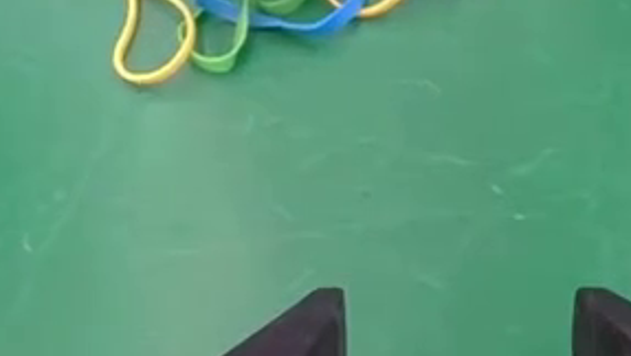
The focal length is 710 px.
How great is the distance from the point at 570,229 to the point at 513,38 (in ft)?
0.26

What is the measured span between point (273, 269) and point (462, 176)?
0.215ft

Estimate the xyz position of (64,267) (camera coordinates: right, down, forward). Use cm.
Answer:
(-7.3, 2.7, 21.8)

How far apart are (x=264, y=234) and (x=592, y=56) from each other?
130 mm

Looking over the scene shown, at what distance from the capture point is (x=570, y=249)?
0.20 metres

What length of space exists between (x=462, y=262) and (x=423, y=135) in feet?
0.16

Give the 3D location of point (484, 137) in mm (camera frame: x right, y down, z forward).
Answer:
(56, -13, 229)

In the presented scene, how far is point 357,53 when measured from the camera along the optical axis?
25.4 cm

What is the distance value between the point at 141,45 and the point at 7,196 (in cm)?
7.0

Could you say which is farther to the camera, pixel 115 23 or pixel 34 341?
pixel 115 23

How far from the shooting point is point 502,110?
0.23 meters

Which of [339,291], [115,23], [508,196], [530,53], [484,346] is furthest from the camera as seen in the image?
[115,23]

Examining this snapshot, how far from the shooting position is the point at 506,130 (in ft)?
0.76

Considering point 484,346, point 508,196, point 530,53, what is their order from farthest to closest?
point 530,53 → point 508,196 → point 484,346

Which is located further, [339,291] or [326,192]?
[326,192]

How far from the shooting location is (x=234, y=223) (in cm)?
22.1

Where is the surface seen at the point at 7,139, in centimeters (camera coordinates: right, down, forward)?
(-10.0, -1.2, 24.6)

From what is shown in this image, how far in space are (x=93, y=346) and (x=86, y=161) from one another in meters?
0.06

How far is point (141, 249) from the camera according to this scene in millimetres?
219

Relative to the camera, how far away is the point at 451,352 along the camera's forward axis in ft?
0.63

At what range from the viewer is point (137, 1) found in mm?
275

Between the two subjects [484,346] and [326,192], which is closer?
[484,346]

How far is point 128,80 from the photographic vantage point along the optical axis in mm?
253
